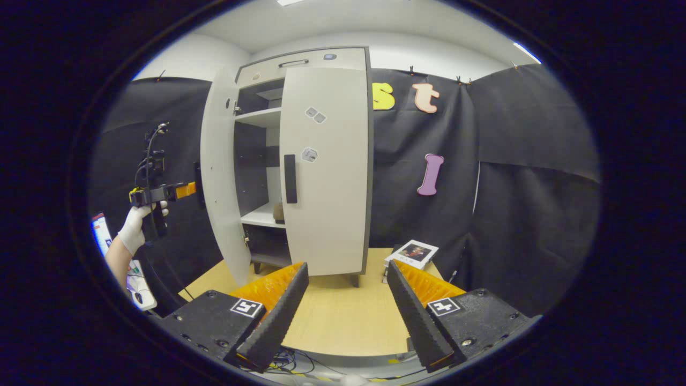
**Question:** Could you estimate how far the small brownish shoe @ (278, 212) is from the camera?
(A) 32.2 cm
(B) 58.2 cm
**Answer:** B

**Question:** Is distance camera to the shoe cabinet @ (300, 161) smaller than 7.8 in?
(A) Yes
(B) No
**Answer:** B

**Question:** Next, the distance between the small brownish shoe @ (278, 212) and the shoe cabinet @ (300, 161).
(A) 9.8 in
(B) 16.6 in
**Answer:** A

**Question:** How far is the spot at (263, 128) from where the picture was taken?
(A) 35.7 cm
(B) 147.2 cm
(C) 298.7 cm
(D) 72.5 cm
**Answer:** D

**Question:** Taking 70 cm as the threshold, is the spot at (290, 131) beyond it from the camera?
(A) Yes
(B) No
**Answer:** B

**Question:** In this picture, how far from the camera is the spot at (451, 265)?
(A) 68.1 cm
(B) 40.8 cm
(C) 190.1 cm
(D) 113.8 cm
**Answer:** D

